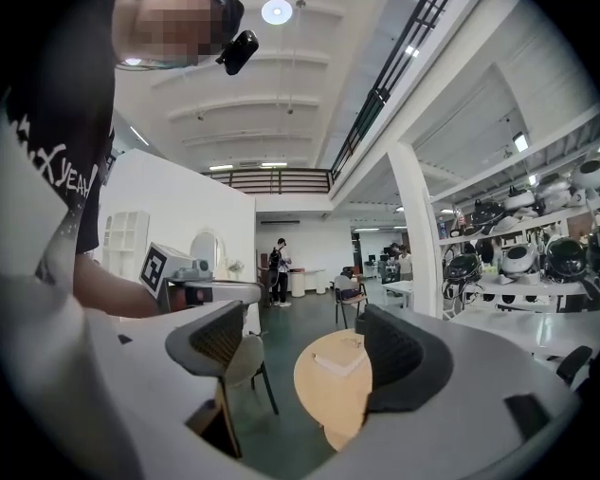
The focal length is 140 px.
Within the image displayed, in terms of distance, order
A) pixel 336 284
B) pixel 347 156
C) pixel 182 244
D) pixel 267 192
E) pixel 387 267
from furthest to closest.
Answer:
1. pixel 387 267
2. pixel 267 192
3. pixel 347 156
4. pixel 336 284
5. pixel 182 244

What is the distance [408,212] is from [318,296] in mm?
3496

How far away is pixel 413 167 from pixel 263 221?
13.040ft

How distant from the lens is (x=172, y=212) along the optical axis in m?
1.774

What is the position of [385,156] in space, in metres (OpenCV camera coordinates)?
(1.135, -1.099, 1.586)

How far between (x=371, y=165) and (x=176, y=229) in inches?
119.67

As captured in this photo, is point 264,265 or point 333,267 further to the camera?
point 333,267

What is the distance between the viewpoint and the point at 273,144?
5475 millimetres

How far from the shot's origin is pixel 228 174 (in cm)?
370.0

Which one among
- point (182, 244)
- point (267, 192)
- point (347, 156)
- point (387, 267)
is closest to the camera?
point (182, 244)

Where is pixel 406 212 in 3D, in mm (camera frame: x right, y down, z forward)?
(1157, -299, 1345)

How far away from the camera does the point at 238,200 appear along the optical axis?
200.3 cm

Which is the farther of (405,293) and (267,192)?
(267,192)

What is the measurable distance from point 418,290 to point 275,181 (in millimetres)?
3820

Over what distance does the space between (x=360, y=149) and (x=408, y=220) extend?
136.4 cm

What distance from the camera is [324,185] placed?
3.882 metres

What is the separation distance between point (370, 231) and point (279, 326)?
466.1cm

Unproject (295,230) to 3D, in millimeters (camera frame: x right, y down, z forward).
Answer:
(-155, -327, 4696)

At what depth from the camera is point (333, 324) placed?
2218 millimetres

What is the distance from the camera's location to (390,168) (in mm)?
2173

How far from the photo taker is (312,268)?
458.5cm

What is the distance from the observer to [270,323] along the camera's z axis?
2.393 metres
